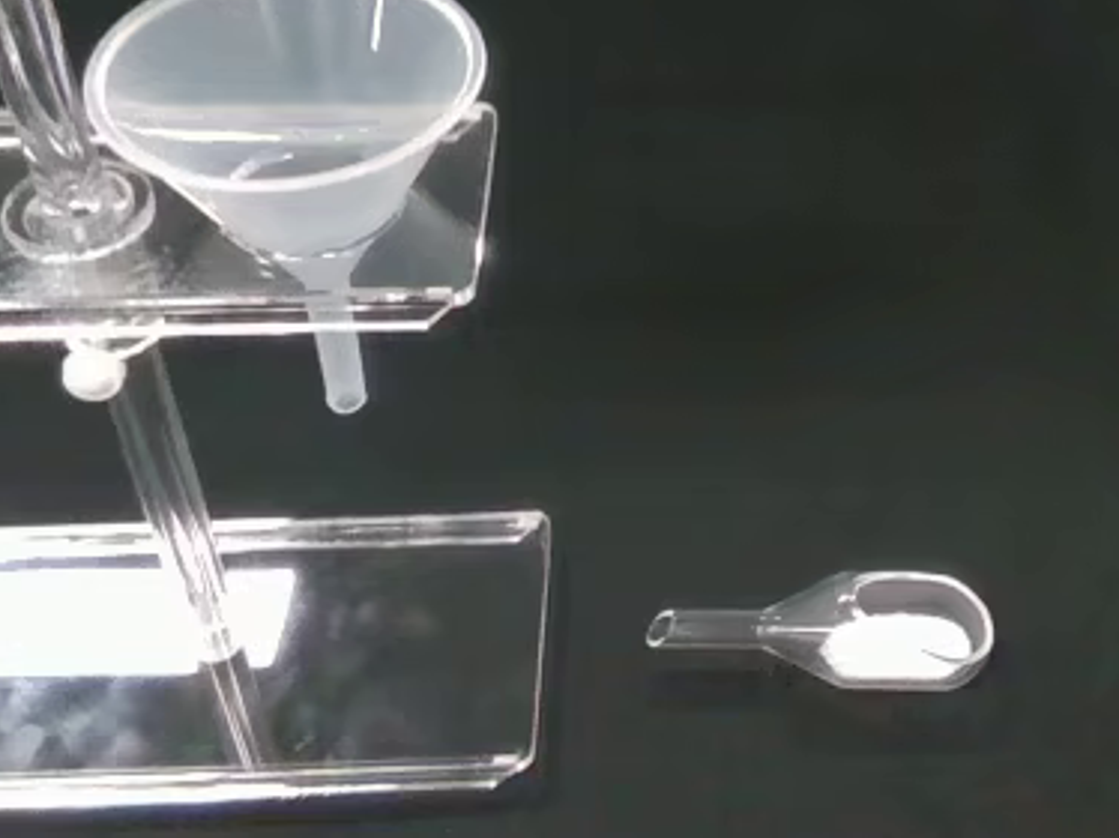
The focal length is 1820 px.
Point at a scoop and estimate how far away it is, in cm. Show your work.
Pixel: (890, 629)
Edges: (650, 631), (991, 631)
Apparent size = 991 - 650 = 341 px
Physical size ~ 10.6 cm
Distance from the camera = focal length * physical size / apparent size = 1820 * 10.6 / 341 = 56.6 cm
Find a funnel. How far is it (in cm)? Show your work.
Pixel: (285, 91)
Edges: (222, 228), (467, 18)
Apparent size = sqrt((467 - 222)**2 + (228 - 18)**2) = 323 px
Physical size ~ 7.5 cm
Distance from the camera = focal length * physical size / apparent size = 1820 * 7.5 / 323 = 42.3 cm
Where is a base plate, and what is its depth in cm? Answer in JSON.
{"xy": [13, 674], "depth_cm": 55.7}
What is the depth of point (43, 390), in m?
0.649
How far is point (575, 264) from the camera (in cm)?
70.3
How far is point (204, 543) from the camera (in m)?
0.528
